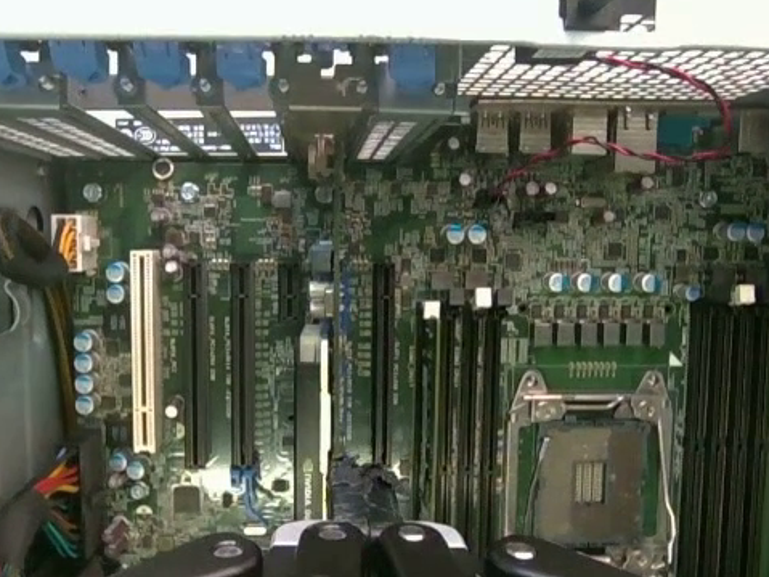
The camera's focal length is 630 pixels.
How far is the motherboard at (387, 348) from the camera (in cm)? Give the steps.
Real size ≈ 27.2 cm
Edges: (76, 345), (689, 352)
Size in the image = √((689 − 76)² + (352 − 345)²) = 613 px
Distance from the camera = focal length × real size / size in the image = 630 × 27.2 / 613 = 28.0 cm
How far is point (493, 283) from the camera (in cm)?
28.0
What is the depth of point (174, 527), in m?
0.284
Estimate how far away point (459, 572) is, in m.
0.095
